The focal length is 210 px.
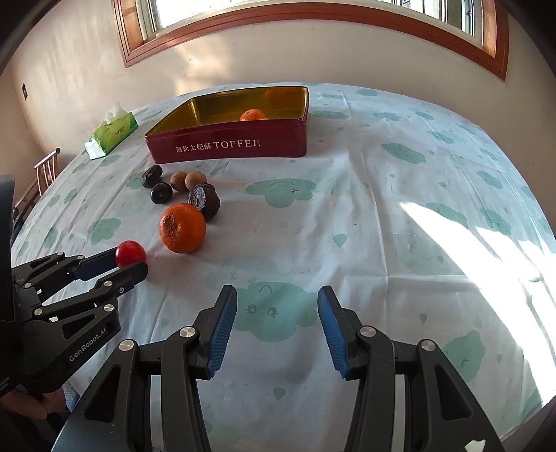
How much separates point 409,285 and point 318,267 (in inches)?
2.96

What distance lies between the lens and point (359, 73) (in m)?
0.503

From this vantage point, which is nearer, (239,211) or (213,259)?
(213,259)

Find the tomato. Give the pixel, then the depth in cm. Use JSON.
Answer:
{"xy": [130, 252], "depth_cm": 15.2}

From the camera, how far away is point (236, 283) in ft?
0.517

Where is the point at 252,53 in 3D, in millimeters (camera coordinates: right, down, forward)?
(-83, -617, 524)

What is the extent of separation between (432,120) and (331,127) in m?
0.299

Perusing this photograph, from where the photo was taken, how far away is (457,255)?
150mm

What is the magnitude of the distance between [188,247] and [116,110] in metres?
0.491

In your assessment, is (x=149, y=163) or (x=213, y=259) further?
(x=149, y=163)

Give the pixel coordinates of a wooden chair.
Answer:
(45,167)

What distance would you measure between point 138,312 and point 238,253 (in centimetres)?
10.2

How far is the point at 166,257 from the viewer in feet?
0.579

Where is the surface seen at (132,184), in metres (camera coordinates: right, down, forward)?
(-0.214, -0.077, 0.260)

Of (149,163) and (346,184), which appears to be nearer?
(346,184)

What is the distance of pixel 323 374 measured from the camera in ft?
0.369

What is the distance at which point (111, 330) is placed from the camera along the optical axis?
0.089m

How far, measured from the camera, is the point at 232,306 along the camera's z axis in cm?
10.8

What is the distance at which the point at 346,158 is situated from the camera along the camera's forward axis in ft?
0.793
